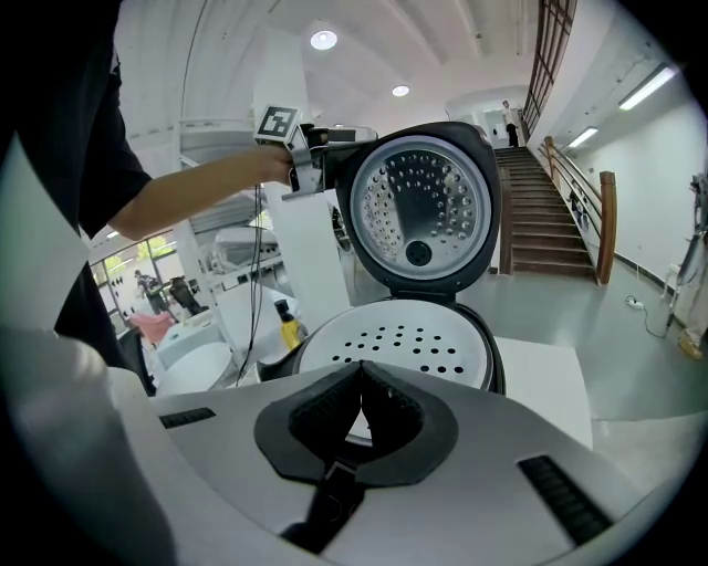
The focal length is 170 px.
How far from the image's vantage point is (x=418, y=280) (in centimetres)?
28.7

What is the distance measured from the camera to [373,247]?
32.2 centimetres

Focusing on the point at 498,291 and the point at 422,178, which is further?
the point at 498,291

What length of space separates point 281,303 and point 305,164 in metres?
0.305

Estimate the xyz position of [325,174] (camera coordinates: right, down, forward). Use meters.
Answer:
(-0.066, -0.196, 0.269)

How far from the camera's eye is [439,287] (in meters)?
0.270

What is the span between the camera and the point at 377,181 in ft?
0.859

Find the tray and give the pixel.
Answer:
[397, 343]

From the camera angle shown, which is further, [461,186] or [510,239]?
[510,239]

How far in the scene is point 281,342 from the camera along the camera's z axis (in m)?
1.029

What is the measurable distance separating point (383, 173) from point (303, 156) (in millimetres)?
129

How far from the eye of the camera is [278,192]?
2.318 ft

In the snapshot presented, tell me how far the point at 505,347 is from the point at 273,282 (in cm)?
409.2

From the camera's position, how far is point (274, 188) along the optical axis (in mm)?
706

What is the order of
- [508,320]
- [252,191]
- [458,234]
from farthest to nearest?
1. [508,320]
2. [252,191]
3. [458,234]

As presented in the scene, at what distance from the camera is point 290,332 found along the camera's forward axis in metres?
0.395

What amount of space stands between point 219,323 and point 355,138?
3.181 feet

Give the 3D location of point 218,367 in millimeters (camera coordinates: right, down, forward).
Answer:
(-681, 406, 594)
